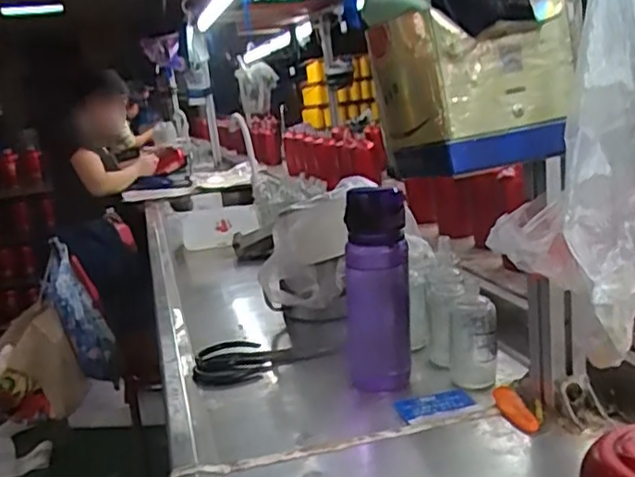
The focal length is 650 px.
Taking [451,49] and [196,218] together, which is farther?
[196,218]

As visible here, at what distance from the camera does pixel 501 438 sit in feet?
2.187

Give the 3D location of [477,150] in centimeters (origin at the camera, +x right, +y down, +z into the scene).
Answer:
(13.3, -7.4, 53.9)

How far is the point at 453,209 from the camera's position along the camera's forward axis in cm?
139.2

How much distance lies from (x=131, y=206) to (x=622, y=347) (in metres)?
2.145

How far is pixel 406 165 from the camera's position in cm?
60.8

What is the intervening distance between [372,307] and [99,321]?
910 mm

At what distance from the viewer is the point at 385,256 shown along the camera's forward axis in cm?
74.4

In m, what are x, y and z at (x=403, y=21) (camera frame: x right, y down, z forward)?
(0.073, -0.184, 0.549)

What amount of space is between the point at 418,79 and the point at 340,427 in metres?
0.359

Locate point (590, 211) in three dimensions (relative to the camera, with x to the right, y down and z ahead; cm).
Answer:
(20.4, -2.0, 48.1)

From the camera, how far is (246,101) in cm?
218.5

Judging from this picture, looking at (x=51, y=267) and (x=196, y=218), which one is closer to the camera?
(x=51, y=267)

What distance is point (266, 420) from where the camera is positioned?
0.725 m

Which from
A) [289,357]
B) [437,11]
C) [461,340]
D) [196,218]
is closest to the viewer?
[437,11]

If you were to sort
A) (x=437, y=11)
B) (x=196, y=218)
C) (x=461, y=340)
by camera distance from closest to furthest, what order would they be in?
(x=437, y=11) < (x=461, y=340) < (x=196, y=218)

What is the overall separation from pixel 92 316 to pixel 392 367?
3.049 ft

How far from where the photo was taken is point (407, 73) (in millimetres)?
566

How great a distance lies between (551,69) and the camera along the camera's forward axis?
54.9 cm

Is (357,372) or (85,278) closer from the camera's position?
(357,372)

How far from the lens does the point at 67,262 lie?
1426mm

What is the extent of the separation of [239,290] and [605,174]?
835mm

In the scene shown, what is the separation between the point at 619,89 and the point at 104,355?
4.185 ft
